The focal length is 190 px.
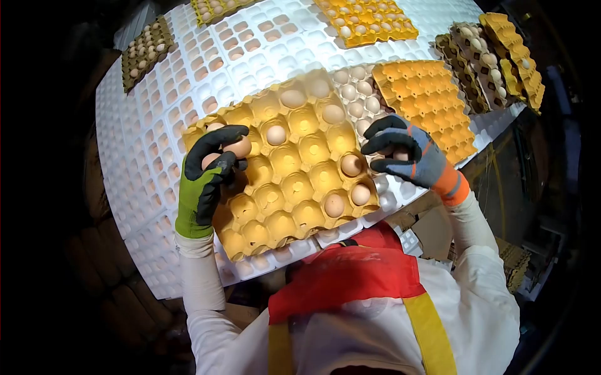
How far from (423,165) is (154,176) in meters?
0.698

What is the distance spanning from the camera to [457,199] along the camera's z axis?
20.1 centimetres

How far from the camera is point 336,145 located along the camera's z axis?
33.7cm

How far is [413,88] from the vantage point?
392mm

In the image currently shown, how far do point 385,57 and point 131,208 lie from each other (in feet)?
3.375

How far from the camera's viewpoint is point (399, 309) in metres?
0.157

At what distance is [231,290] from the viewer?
1243 mm

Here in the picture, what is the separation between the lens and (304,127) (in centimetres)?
33.8

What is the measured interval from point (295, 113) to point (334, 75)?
216 mm

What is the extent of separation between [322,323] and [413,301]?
0.105m

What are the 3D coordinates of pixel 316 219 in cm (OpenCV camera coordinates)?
(2.6, 6.6, 33.4)

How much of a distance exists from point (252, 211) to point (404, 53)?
0.642m

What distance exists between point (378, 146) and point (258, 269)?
18.23 inches

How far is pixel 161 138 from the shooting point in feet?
1.637

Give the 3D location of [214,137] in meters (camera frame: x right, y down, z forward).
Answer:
(-0.105, -0.054, 0.210)

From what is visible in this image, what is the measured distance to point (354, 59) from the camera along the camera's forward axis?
1.638 feet

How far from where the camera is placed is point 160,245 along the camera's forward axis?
1.676ft

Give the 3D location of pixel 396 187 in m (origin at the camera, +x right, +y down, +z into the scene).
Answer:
(0.257, 0.015, 0.474)
